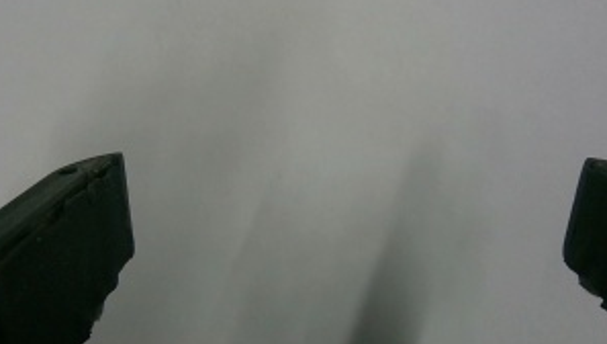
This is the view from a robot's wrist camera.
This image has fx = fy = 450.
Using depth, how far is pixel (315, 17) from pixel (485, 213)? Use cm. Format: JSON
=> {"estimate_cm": 9}
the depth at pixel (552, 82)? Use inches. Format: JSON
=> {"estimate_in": 7}
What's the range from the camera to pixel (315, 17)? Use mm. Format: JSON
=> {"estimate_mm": 168}
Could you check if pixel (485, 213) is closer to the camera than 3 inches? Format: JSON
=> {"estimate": false}
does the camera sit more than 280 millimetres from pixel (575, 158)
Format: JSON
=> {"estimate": false}
